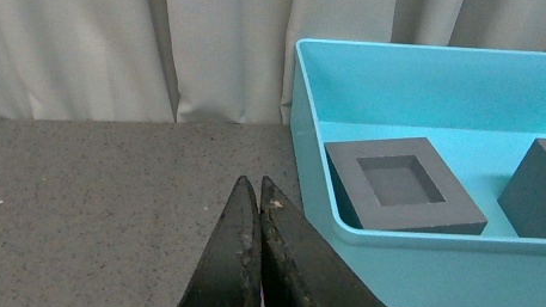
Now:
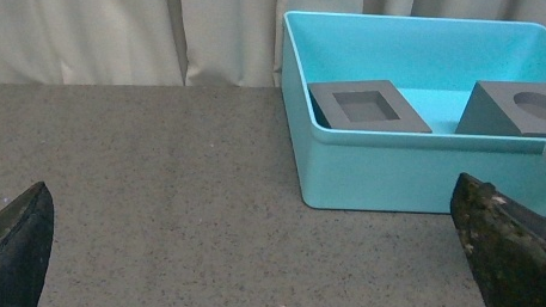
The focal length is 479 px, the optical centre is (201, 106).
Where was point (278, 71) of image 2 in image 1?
[287, 105]
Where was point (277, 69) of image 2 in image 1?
[286, 103]
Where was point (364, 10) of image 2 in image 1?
[395, 34]
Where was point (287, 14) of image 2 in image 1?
[299, 43]
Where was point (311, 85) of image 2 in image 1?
[329, 146]
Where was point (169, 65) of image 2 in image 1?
[156, 97]
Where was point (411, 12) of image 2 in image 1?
[451, 37]
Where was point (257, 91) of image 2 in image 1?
[261, 130]
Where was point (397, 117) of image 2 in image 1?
[441, 198]
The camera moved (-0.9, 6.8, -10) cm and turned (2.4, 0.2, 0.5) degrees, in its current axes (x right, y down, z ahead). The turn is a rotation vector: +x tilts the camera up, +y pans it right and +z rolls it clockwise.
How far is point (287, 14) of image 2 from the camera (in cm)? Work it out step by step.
Match in image 1: (299, 43)
Lens distortion: small
Without the rotation = (299, 43) rotated by (-2.4, -0.2, -0.5) degrees = (296, 63)
Disparity in y = 63 - 14 = 49 px
Pixels from centre = 63 - 106 = -43 px
Depth = (focal length * move down - pixels from centre * move ahead) / disparity = (479 * 6.8 - (-43) * (-10)) / 49 = (3257.2 - 430) / 49 = 2827.2 / 49 = 57.7 cm
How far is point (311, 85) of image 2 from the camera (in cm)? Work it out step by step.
Match in image 1: (329, 146)
Lens distortion: small
Without the rotation = (329, 146) rotated by (-2.4, -0.2, -0.5) degrees = (328, 165)
Disparity in y = 165 - 85 = 80 px
Pixels from centre = 165 - 106 = 59 px
Depth = (focal length * move down - pixels from centre * move ahead) / disparity = (479 * 6.8 - 59 * (-10)) / 80 = (3257.2 - (-590)) / 80 = 3847.2 / 80 = 48.1 cm
